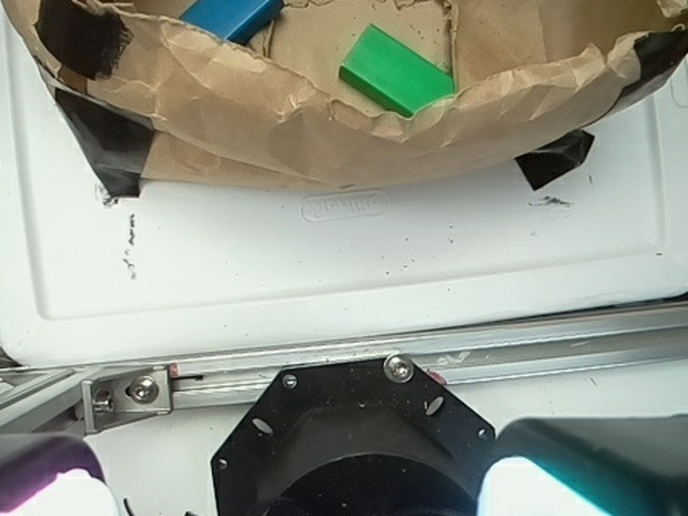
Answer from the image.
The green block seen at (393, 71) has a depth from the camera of 28.8 centimetres.
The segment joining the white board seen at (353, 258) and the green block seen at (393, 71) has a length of 10.6 centimetres.
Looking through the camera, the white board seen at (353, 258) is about 28.8 centimetres away.
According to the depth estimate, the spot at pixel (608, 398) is 29.2 centimetres from the camera.
